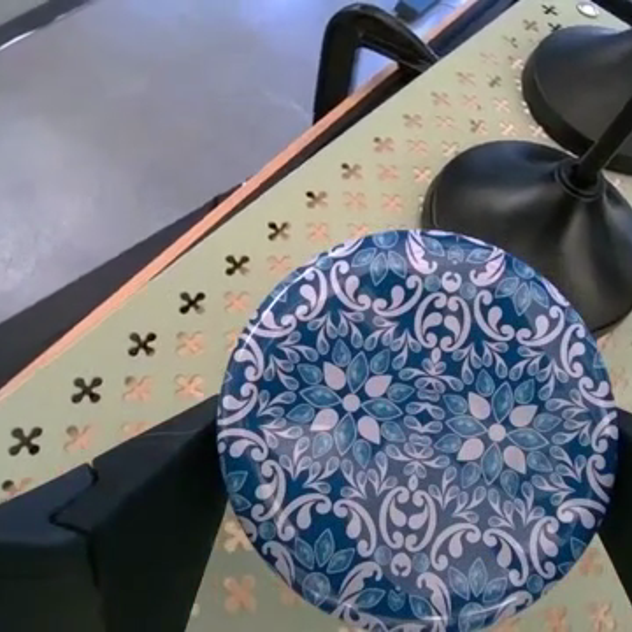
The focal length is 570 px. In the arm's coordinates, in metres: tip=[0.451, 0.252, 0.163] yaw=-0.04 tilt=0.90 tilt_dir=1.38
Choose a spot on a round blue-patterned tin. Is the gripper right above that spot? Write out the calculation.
Round blue-patterned tin: pixel (418, 422)
Spot straight below the gripper: (402, 420)
Error right in the image ≈ -0.004 m
Error up in the image ≈ -0.010 m
Image right, in the arm's axes = (cos(yaw), sin(yaw)) = (cos(-0.04), sin(-0.04)) = (0.999, -0.040)
Image up, in the arm's axes = (-sin(yaw), cos(yaw)) = (0.040, 0.999)
Move = error right × image right + error up × image up = -0.004 × (0.999, -0.040) + (-0.010) × (0.040, 0.999) = (-0.004, -0.010) m
Goal = tip + move = (0.451, 0.252) + (-0.004, -0.010) = (0.447, 0.242) m
Distance to move = √((-0.004)² + (-0.010)²) = 0.011 m
Lined up (within 0.02 m)? 0.011 < 0.02, so yes
